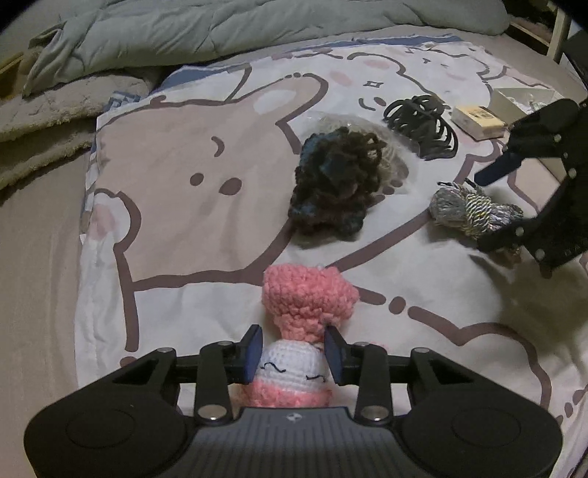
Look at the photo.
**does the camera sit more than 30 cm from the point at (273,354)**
No.

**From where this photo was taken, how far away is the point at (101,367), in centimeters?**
15.7 cm, roughly.

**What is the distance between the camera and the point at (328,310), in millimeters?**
148 mm, roughly.

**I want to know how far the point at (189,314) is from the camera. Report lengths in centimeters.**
19.5 cm.

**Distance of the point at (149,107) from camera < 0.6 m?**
Yes.

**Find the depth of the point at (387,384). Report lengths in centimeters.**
About 7.4 cm.

